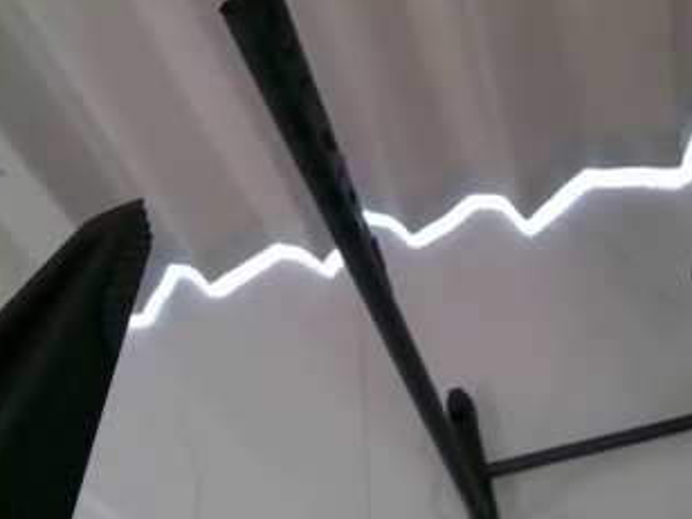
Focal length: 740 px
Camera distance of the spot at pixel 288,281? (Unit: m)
1.261m
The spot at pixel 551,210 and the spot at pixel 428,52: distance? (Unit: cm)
34.1cm
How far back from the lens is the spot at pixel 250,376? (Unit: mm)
1168mm
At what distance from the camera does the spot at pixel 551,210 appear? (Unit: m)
1.200m
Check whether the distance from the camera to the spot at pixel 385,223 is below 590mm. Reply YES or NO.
NO
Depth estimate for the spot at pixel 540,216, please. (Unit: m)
1.196m
